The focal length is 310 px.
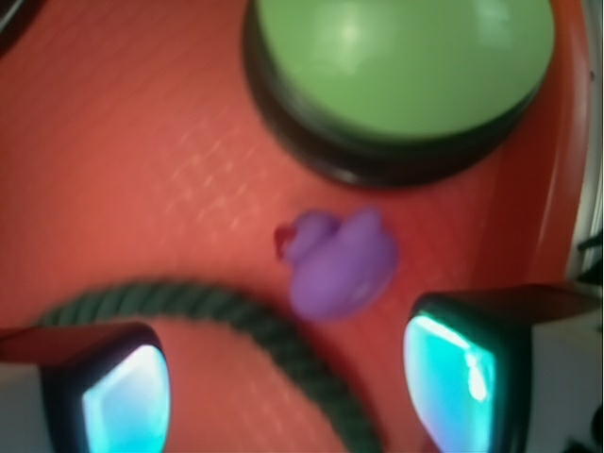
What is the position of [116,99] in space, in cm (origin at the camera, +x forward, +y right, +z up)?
(10.8, -6.1, 4.7)

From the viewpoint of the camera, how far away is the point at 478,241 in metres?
0.095

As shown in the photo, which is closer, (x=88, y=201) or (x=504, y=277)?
(x=504, y=277)

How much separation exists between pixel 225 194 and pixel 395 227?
0.056m

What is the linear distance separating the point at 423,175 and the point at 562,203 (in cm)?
3.8

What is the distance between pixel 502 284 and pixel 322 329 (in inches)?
2.17

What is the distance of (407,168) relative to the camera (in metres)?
0.083

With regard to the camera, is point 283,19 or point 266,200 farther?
point 266,200

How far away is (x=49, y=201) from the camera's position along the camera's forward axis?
0.365ft

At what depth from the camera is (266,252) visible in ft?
0.336

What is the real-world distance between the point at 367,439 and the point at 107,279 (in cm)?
10.2

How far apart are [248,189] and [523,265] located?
0.276 ft

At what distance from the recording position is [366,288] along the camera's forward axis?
80 millimetres

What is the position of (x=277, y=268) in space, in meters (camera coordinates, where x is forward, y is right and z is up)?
(0.102, -0.003, -0.012)

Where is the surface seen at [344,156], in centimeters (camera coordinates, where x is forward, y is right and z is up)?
(8.3, 1.5, 2.0)

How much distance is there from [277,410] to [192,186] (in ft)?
0.264

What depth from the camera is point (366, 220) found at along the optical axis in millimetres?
78

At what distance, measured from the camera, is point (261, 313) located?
0.094 m

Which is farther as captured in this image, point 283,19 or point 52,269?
point 52,269

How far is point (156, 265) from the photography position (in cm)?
10.7

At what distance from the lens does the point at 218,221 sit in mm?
104
